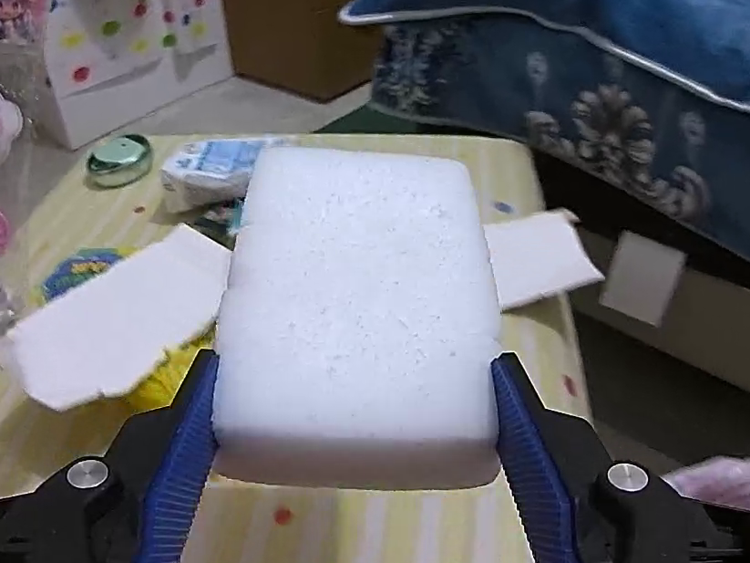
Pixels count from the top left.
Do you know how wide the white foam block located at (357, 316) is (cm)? about 6.4 cm
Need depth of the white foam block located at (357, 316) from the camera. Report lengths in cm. about 12.5 cm
